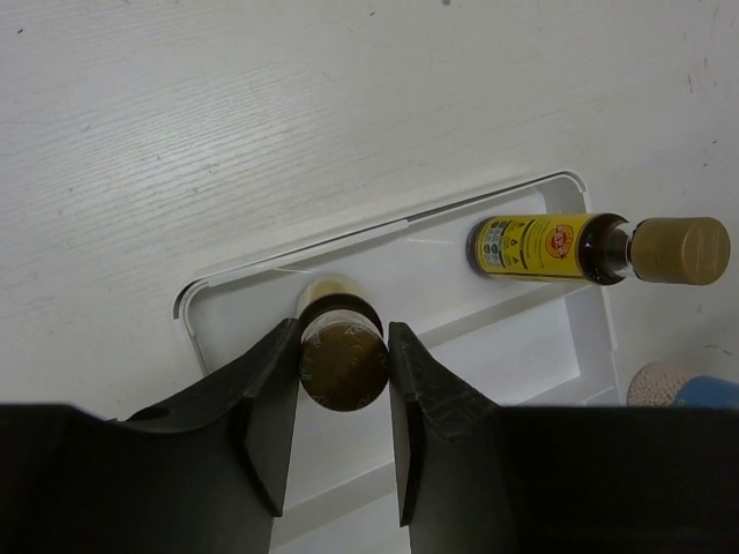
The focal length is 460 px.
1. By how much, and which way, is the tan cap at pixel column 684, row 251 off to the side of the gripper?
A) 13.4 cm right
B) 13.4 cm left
A
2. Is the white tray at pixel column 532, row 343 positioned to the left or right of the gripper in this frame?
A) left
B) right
B
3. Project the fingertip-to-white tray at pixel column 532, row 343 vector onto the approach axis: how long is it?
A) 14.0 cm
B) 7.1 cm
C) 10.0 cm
C
